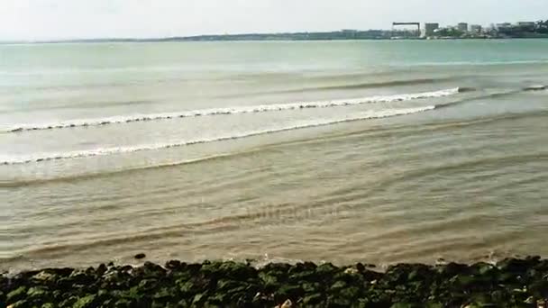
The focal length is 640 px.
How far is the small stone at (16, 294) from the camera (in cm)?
936.7
